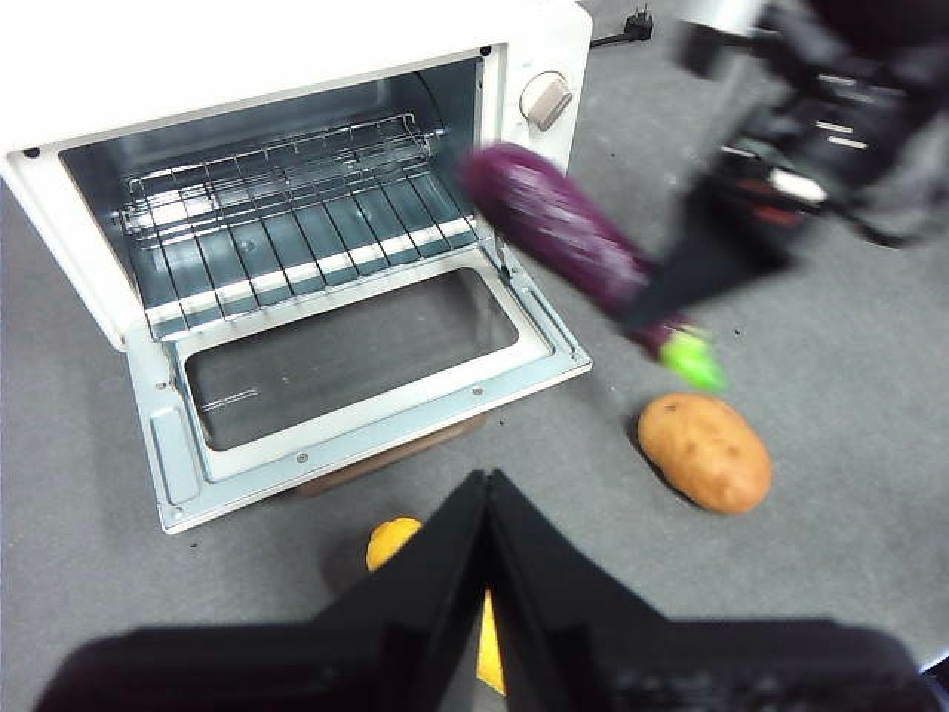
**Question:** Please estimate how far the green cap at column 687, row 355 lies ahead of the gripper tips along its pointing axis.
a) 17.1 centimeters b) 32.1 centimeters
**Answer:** a

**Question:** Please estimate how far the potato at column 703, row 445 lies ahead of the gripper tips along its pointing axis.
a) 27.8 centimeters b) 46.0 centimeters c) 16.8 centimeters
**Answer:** a

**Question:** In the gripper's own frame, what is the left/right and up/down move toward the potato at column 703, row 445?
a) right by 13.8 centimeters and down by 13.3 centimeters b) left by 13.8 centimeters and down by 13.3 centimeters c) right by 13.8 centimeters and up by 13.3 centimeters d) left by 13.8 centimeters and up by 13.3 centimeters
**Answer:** a

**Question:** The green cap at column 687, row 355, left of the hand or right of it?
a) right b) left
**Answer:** a

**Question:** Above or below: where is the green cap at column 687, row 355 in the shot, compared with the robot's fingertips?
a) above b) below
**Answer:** a

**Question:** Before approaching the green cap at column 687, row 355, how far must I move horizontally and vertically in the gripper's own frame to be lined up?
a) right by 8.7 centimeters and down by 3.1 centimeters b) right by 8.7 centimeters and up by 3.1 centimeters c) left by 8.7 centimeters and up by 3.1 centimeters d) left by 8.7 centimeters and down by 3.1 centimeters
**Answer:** a

